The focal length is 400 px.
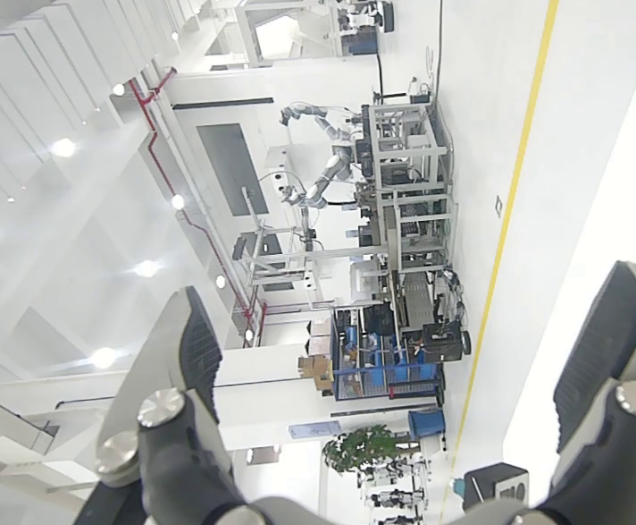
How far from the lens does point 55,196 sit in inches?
191.08

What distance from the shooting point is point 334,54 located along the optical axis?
615.0 centimetres

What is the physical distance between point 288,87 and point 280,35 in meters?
0.801

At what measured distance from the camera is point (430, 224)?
177.29 inches

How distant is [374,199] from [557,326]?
394.7 cm

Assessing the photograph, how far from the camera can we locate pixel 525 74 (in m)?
2.004

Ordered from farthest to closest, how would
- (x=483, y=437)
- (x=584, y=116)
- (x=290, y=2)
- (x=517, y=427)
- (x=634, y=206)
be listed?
(x=290, y=2) > (x=483, y=437) > (x=584, y=116) > (x=517, y=427) > (x=634, y=206)

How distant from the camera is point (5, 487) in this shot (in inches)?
201.86

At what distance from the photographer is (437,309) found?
454.6cm

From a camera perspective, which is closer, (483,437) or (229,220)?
(483,437)

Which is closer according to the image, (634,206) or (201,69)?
(634,206)

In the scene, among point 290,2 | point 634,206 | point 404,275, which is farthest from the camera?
point 290,2

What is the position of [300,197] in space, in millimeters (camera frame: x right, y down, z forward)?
(-131, -684, 4282)

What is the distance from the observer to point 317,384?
5671 millimetres

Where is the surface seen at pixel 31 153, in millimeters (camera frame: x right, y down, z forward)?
(-2418, -954, 4018)

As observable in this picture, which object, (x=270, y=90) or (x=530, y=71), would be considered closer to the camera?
(x=530, y=71)

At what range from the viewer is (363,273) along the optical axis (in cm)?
486.9

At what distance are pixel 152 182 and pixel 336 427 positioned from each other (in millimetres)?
4523

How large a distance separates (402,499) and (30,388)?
5181 millimetres

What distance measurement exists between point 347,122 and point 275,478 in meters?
5.965

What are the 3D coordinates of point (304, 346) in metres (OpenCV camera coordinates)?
(-0.136, 1.256, 6.105)

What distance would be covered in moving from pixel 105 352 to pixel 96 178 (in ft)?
7.515

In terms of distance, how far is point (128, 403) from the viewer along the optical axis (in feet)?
0.308
